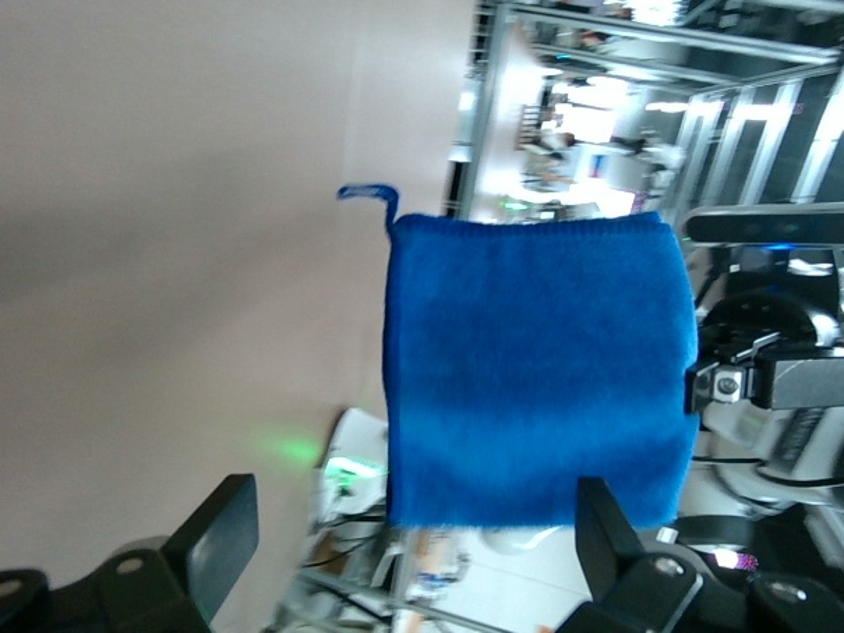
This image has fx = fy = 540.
1. Up or down from the gripper's aim in the wrist cam: how far to the towel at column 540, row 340?
up 0.042 metres
2. Is the target, the towel, left or right of where the fingers are?
right
